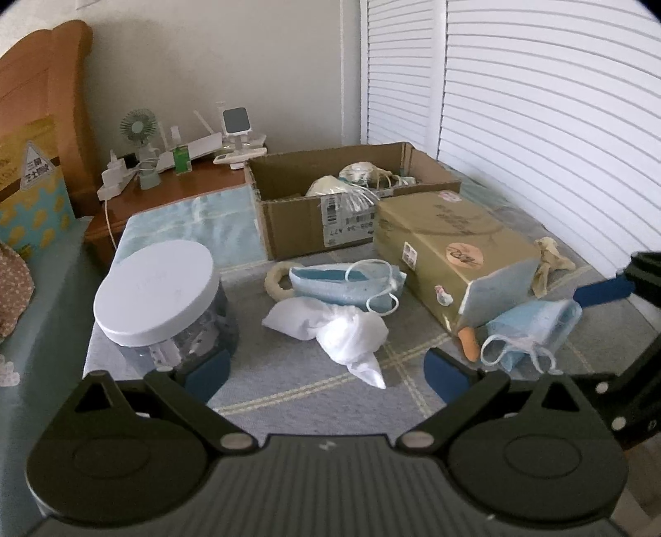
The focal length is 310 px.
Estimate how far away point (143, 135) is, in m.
0.595
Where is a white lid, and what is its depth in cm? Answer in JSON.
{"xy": [161, 298], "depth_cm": 17.4}
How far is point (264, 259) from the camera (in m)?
0.314
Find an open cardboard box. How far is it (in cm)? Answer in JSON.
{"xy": [293, 229], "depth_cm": 28.7}
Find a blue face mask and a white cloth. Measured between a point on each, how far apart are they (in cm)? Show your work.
Blue face mask: pixel (343, 285), depth ~ 21.8 cm
White cloth: pixel (343, 326), depth ~ 19.8 cm
Gap across the image ~ 2.6 cm
Depth gap = 21.8 - 19.8 = 2.0 cm
Distance = sqrt(gap across the image**2 + depth gap**2) = sqrt(2.6**2 + 2.0**2) = 3.3 cm
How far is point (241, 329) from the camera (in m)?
0.244
